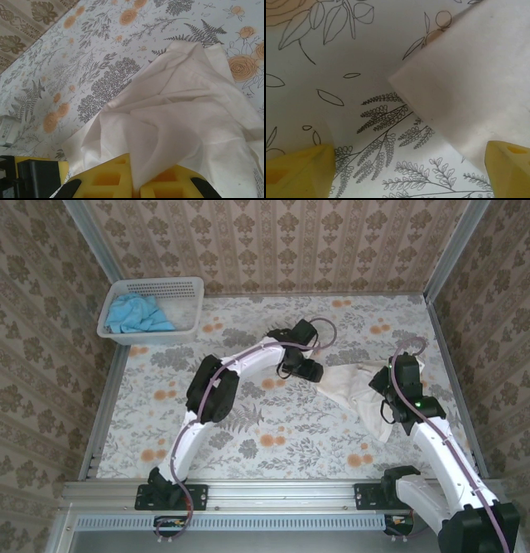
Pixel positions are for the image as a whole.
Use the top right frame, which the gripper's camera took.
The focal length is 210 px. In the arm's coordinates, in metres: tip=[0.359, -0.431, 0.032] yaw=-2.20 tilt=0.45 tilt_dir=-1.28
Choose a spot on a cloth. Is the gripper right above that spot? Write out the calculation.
Cloth: pixel (494, 65)
Spot straight below the gripper: (404, 143)
Error right in the picture ≈ 0.050 m
Error up in the picture ≈ 0.037 m
Picture right, in the arm's axes = (cos(yaw), sin(yaw)) = (cos(-2.20), sin(-2.20)) = (-0.589, -0.808)
Picture up, in the arm's axes = (-sin(yaw), cos(yaw)) = (0.808, -0.589)
Move = error right × picture right + error up × picture up = 0.050 × (-0.589, -0.808) + 0.037 × (0.808, -0.589) = (0.000, -0.062) m
Goal = tip + move = (0.359, -0.431) + (0.000, -0.062) = (0.359, -0.493) m
Length of the move = √(0.000² + (-0.062)²) = 0.062 m
Lined up (within 0.02 m)? 0.062 ≥ 0.02, so no
